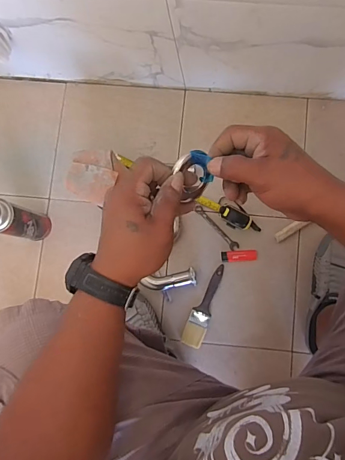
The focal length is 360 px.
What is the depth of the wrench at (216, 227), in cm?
84.7
